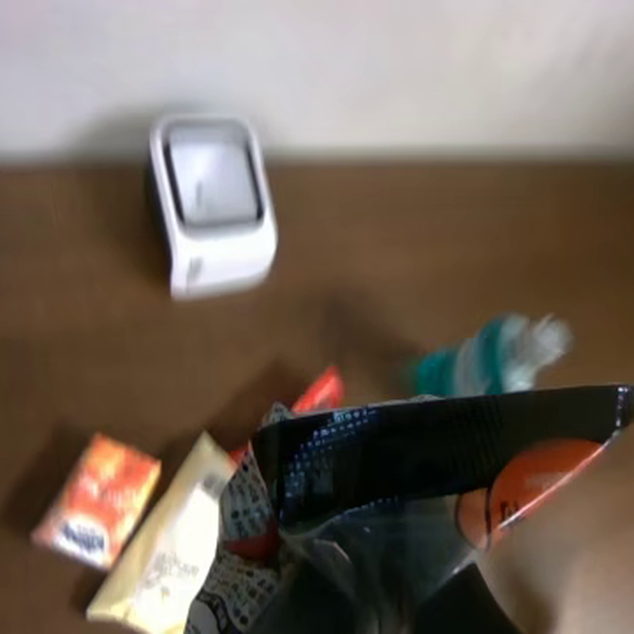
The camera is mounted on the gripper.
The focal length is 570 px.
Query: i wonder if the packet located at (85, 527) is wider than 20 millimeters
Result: Yes
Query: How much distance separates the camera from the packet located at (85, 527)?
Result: 0.375 meters
